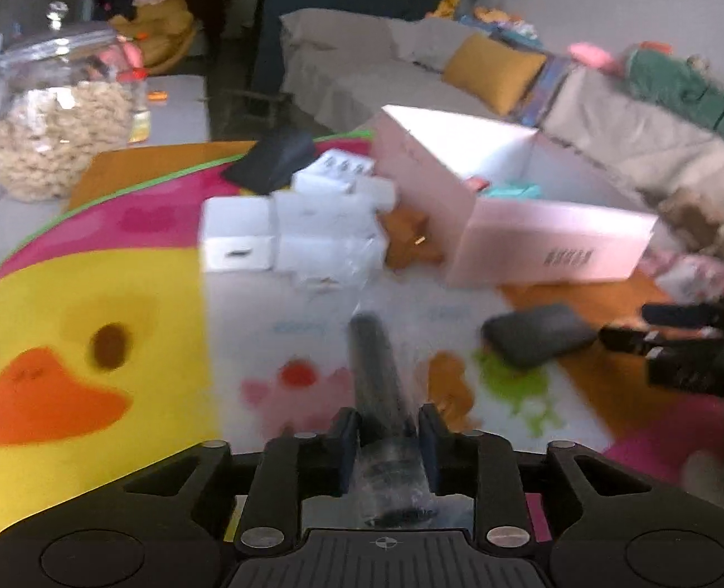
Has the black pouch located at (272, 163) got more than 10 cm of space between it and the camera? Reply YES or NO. YES
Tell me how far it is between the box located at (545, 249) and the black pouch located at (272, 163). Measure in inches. 8.7 in
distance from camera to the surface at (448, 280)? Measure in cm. 27.0 cm
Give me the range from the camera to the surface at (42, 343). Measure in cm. 17.1 cm
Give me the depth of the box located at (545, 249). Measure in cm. 27.1 cm
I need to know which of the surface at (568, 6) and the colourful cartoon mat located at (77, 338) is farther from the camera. The surface at (568, 6)
